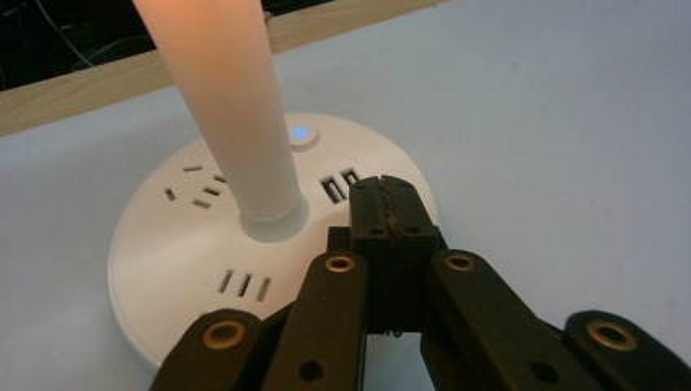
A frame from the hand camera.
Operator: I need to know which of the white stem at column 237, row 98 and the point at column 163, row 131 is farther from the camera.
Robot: point at column 163, row 131
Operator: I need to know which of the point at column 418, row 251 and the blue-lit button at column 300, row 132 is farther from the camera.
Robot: blue-lit button at column 300, row 132
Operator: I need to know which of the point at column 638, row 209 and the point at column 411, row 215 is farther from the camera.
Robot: point at column 638, row 209
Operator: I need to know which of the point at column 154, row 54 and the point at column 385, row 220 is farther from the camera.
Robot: point at column 154, row 54
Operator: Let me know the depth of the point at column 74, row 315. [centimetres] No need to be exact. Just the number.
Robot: 13
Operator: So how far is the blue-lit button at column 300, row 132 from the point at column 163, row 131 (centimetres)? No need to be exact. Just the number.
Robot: 10
